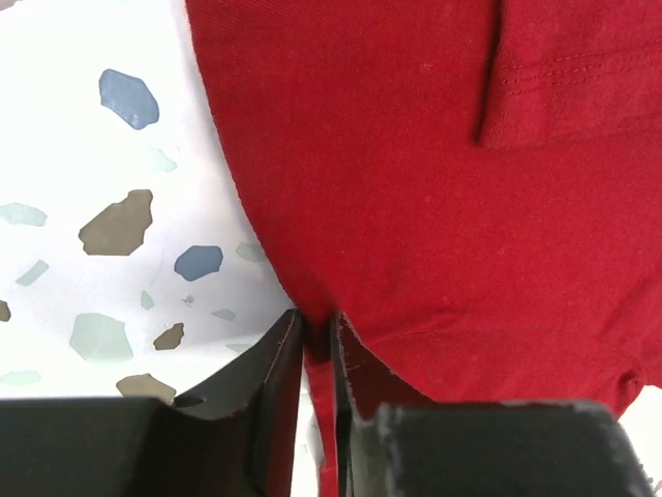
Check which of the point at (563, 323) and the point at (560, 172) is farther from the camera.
That would be the point at (563, 323).
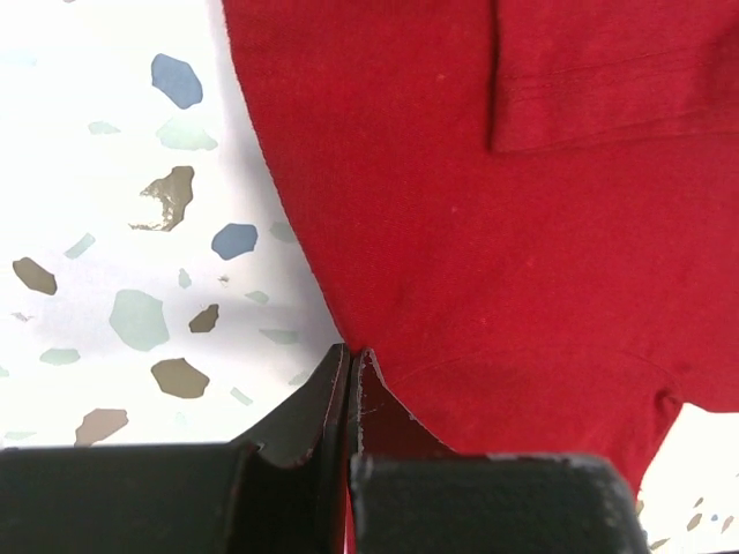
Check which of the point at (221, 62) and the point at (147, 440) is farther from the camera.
That would be the point at (147, 440).
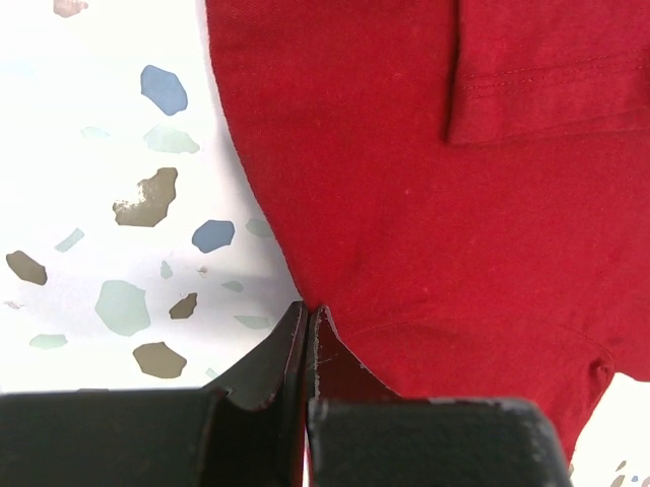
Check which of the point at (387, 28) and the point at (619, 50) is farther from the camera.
That would be the point at (619, 50).
